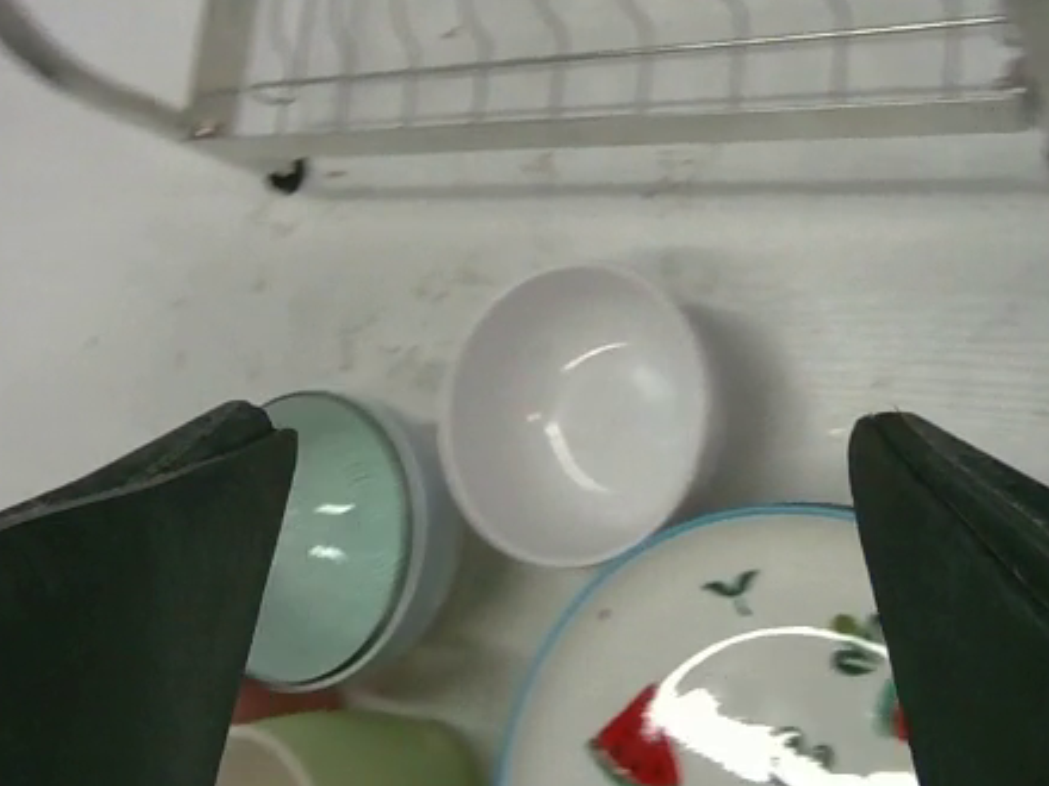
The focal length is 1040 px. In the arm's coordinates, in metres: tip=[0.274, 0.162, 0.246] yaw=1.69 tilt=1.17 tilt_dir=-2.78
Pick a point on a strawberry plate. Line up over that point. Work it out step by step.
Strawberry plate: pixel (709, 732)
Where the gripper would land: (926, 491)
Gap right in the picture ≈ -0.059 m
Gap up in the picture ≈ -0.075 m
Picture right, in the arm's axes = (cos(yaw), sin(yaw)) = (cos(1.69), sin(1.69)) = (-0.119, 0.993)
Picture up, in the arm's axes = (-sin(yaw), cos(yaw)) = (-0.993, -0.119)
Move = gap right × picture right + gap up × picture up = -0.059 × (-0.119, 0.993) + (-0.075) × (-0.993, -0.119) = (0.081, -0.050) m
Target = tip + move = (0.274, 0.162) + (0.081, -0.050) = (0.355, 0.112) m
Distance to move = √(0.081² + (-0.050)²) = 0.095 m
Lined up to begin with (within 0.02 m)? 0.095 ≥ 0.02, so no
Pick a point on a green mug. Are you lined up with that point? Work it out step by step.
Green mug: pixel (344, 784)
Where the gripper would land: (926, 491)
Gap right in the picture ≈ -0.179 m
Gap up in the picture ≈ -0.096 m
Picture right, in the arm's axes = (cos(yaw), sin(yaw)) = (cos(1.69), sin(1.69)) = (-0.119, 0.993)
Picture up, in the arm's axes = (-sin(yaw), cos(yaw)) = (-0.993, -0.119)
Move = gap right × picture right + gap up × picture up = -0.179 × (-0.119, 0.993) + (-0.096) × (-0.993, -0.119) = (0.117, -0.166) m
Target = tip + move = (0.274, 0.162) + (0.117, -0.166) = (0.391, -0.004) m
Distance to move = √(0.117² + (-0.166)²) = 0.203 m
Lined up (within 0.02 m)? 0.203 ≥ 0.02, so no
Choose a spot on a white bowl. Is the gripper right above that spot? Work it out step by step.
White bowl: pixel (575, 418)
Where the gripper would land: (926, 491)
Gap right in the picture ≈ -0.138 m
Gap up in the picture ≈ 0.034 m
Picture right, in the arm's axes = (cos(yaw), sin(yaw)) = (cos(1.69), sin(1.69)) = (-0.119, 0.993)
Picture up, in the arm's axes = (-sin(yaw), cos(yaw)) = (-0.993, -0.119)
Move = gap right × picture right + gap up × picture up = -0.138 × (-0.119, 0.993) + 0.034 × (-0.993, -0.119) = (-0.017, -0.141) m
Target = tip + move = (0.274, 0.162) + (-0.017, -0.141) = (0.257, 0.021) m
Distance to move = √((-0.017)² + (-0.141)²) = 0.142 m
Lined up (within 0.02 m)? 0.142 ≥ 0.02, so no
